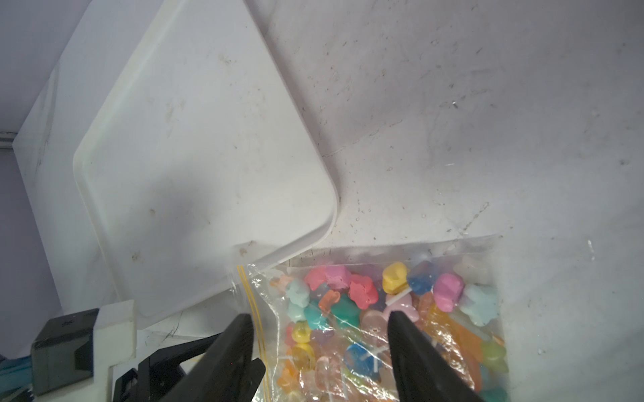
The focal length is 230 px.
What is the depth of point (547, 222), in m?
0.135
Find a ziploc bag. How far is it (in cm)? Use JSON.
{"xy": [332, 302], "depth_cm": 18.6}
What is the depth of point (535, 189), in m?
0.136
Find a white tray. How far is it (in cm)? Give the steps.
Pixel: (204, 182)
Opposite edges: (134, 51), (238, 263)
Span in the image = sqrt((238 - 134)^2 + (263 - 51)^2) = 236 px
Physical span ≈ 26.5 cm
Depth = focal length * physical span / span in the image = 230 * 26.5 / 236 = 25.8 cm
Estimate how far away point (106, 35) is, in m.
0.301
